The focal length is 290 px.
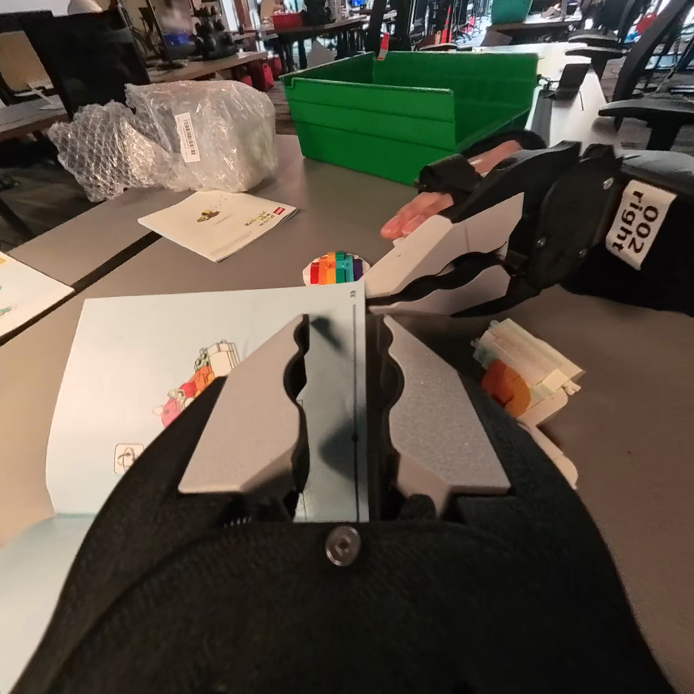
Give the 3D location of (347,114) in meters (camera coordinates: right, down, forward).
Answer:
(0.001, -0.305, 0.382)

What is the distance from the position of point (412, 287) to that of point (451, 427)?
10.6cm

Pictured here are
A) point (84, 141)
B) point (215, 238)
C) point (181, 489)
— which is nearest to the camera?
point (181, 489)

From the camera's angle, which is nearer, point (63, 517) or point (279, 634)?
point (279, 634)

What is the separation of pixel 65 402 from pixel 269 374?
0.548 ft

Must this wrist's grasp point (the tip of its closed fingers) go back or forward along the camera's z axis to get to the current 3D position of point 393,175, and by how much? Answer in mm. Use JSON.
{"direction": "forward", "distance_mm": 247}

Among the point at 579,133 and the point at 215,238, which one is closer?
the point at 215,238

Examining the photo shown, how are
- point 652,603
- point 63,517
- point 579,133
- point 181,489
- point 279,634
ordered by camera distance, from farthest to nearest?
point 579,133 → point 63,517 → point 652,603 → point 181,489 → point 279,634

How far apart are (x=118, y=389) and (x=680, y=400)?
1.094 ft

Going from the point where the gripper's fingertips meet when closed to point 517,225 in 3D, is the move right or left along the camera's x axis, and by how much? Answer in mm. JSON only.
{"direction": "right", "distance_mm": 98}

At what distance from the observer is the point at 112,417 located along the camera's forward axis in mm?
168

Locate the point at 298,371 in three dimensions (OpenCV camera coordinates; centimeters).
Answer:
(-1.7, 0.9, 10.2)

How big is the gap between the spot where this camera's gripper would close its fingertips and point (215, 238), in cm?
26.9

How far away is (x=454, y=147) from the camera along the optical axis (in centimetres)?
32.3

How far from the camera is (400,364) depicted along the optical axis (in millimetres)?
100

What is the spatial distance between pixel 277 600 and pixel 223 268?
309mm

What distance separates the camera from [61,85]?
1.27 m

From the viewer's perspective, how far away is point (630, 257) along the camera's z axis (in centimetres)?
16.1

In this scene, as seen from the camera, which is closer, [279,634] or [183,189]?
[279,634]

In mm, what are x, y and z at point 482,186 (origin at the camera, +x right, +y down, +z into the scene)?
(65, -77, 141)

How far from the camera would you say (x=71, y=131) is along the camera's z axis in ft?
1.20

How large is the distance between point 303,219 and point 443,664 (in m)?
0.38

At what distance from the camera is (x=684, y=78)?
3402 millimetres

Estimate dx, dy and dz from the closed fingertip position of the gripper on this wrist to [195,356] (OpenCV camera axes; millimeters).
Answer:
(-85, 20, 10)

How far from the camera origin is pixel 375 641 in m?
0.04

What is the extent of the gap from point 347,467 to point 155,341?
130mm

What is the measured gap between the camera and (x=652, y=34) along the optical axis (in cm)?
140.4
